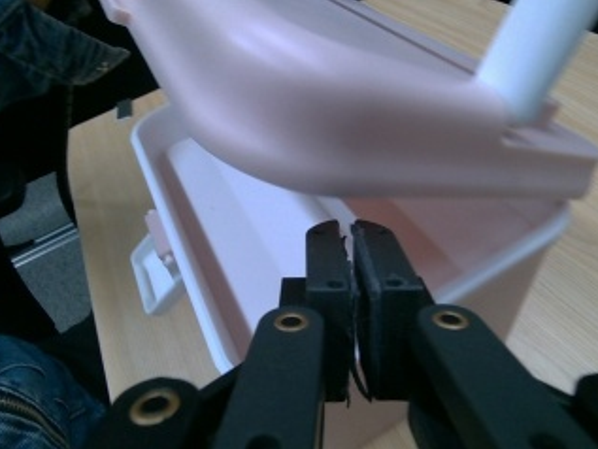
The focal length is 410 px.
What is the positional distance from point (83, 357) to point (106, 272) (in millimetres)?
100

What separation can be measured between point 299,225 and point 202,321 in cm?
7.9

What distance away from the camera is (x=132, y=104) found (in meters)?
0.56

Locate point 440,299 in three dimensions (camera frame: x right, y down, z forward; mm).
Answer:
(49, 26, 141)

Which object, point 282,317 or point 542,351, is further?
point 542,351

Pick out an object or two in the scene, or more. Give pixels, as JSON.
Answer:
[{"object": "tilted lid", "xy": [336, 102]}]

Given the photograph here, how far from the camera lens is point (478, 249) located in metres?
0.18

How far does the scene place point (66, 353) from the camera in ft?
1.35

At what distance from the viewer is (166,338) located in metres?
0.31

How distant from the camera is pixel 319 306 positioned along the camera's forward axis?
0.08 metres

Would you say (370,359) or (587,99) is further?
(587,99)

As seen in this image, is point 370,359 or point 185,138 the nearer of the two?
point 370,359

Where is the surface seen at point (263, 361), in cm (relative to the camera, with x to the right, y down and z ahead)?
(-0.5, 2.0, 6.1)

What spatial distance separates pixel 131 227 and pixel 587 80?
0.48 m

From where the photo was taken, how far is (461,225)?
18.8 centimetres

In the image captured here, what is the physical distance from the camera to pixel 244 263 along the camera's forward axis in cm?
20.8

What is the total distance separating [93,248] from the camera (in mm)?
396

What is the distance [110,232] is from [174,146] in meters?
0.16
